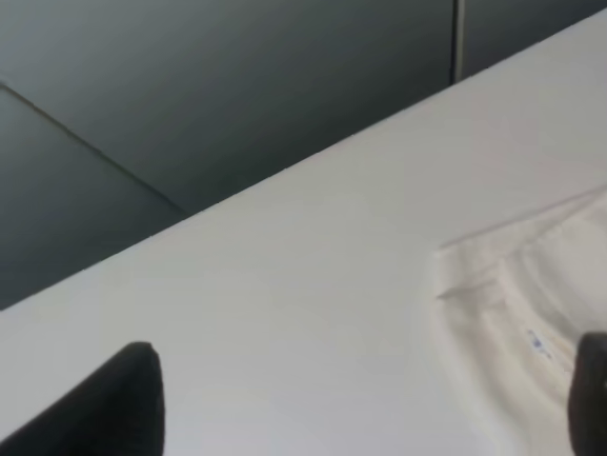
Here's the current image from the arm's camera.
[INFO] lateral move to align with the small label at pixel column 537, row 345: right: 13.4 cm
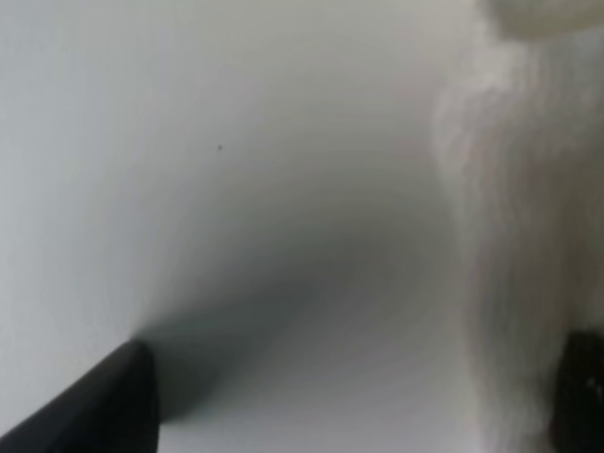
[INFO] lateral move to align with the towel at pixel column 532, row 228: right: 3.2 cm
